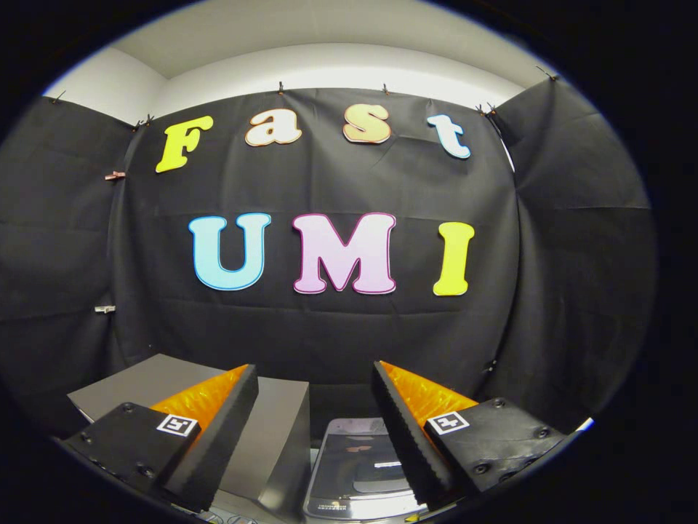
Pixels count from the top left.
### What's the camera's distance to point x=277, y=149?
692 mm

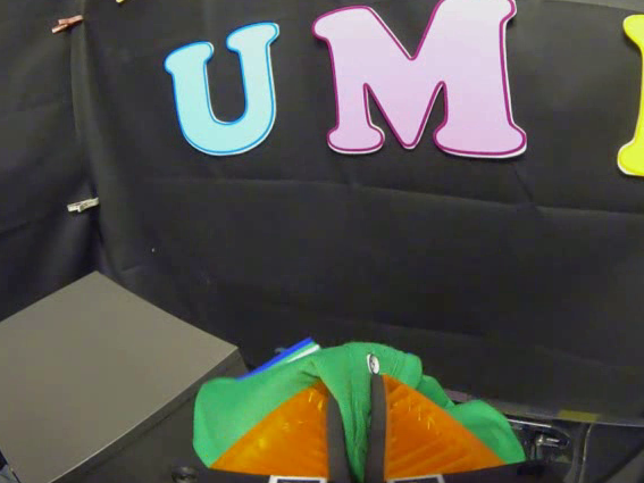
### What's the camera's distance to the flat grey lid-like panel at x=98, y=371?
348 mm

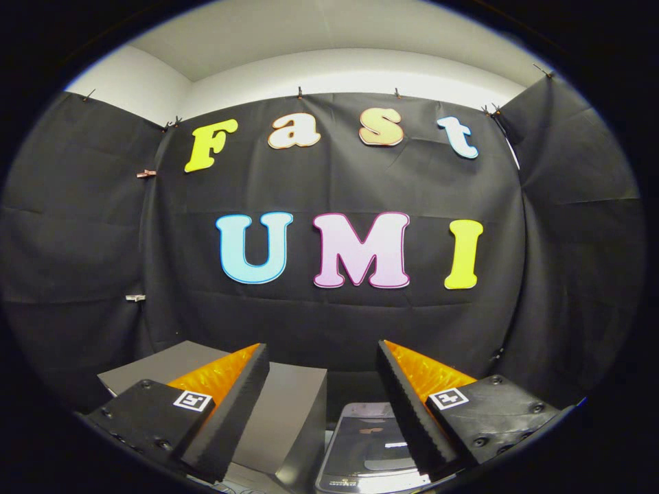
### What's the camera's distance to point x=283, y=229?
746 mm

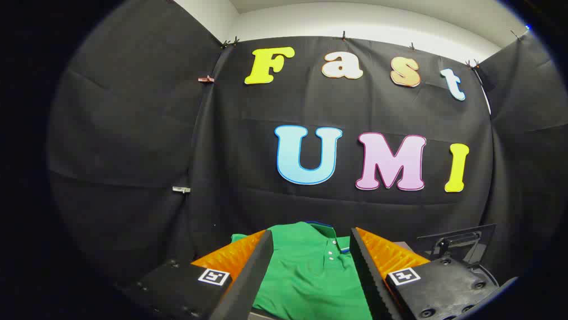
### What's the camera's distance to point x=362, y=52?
847 mm

